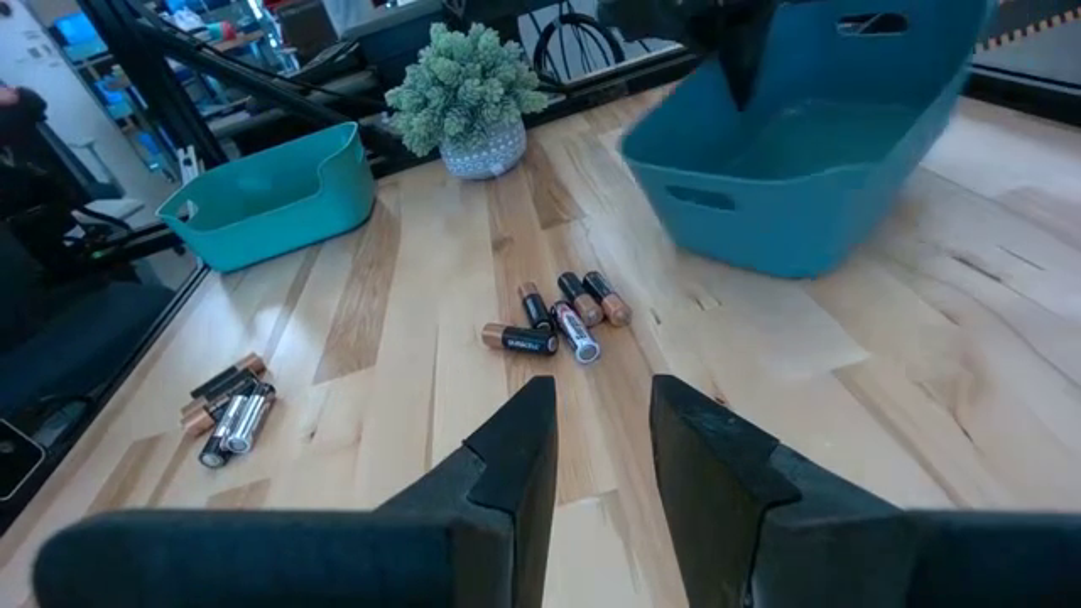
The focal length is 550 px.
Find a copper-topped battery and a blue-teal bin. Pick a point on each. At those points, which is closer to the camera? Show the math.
Copper-topped battery: pixel (592, 313), depth ≈ 33.2 cm
Blue-teal bin: pixel (301, 213), depth ≈ 54.7 cm
Comparison: 33.2 < 54.7
Closer to the camera: copper-topped battery
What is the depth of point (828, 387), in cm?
25.0
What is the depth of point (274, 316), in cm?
46.9
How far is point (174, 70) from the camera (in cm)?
61.1
